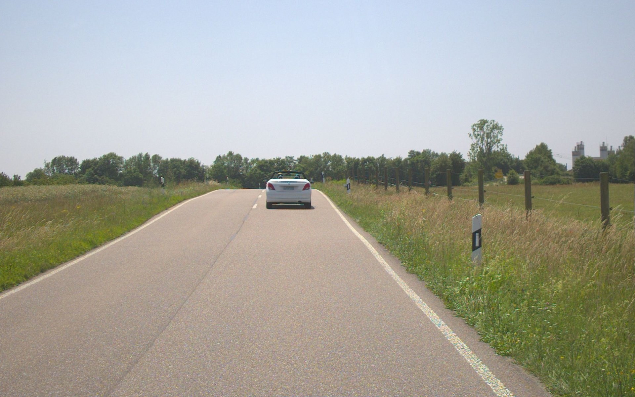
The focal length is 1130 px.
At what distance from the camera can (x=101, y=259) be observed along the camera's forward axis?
2097 centimetres

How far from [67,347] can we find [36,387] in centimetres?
171

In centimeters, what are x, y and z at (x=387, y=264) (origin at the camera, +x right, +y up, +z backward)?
(119, -115, -1875)

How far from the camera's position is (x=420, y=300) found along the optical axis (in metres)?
13.5

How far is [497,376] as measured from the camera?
857cm

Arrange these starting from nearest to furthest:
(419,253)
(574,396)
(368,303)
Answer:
(574,396) < (368,303) < (419,253)

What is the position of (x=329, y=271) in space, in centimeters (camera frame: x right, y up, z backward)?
(22, -118, -1745)

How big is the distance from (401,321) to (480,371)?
2.83 meters

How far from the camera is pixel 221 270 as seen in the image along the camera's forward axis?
17.5 meters

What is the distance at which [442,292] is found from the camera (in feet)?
47.1

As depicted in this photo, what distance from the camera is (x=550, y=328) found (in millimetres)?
9613

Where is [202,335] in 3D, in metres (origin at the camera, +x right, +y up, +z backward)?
(-1.06, -1.32, -10.63)

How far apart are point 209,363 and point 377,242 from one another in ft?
46.8

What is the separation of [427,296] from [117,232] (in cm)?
1421

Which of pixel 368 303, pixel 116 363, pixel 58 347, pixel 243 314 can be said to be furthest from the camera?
pixel 368 303

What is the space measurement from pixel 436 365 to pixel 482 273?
4.67m

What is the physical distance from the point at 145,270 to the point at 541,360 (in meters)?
10.5

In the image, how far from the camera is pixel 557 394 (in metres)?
7.84

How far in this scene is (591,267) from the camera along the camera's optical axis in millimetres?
13524

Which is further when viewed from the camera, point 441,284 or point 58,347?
point 441,284

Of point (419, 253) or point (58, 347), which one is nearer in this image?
point (58, 347)

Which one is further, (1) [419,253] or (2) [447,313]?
(1) [419,253]

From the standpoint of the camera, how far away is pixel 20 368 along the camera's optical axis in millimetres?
9186
